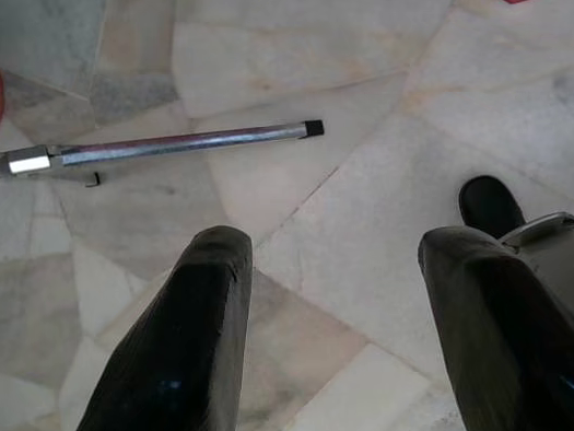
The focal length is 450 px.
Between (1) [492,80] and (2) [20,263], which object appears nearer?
(1) [492,80]

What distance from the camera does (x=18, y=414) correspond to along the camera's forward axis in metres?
0.937

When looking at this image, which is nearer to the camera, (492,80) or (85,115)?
(492,80)

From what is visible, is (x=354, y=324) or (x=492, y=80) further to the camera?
(x=354, y=324)

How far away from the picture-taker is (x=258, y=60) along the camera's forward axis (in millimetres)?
660

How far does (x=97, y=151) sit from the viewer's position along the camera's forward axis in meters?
0.467

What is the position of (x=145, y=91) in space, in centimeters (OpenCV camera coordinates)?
(-22.6, -19.9, 72.1)

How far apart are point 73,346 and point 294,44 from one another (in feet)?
2.233

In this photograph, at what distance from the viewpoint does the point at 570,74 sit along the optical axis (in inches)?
21.81

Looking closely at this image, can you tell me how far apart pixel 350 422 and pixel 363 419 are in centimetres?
2.3

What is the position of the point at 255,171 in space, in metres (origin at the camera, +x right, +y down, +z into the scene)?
(-0.048, -0.068, 0.682)

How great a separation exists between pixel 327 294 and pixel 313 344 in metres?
0.085

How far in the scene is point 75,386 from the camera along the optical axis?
34.38 inches

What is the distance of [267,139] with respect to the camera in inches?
23.25

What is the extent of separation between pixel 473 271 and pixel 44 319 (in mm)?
960

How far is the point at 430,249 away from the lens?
0.094 metres

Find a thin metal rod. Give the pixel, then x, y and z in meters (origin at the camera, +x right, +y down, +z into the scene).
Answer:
(163,147), at (-0.139, -0.077, 0.507)

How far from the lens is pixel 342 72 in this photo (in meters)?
0.629
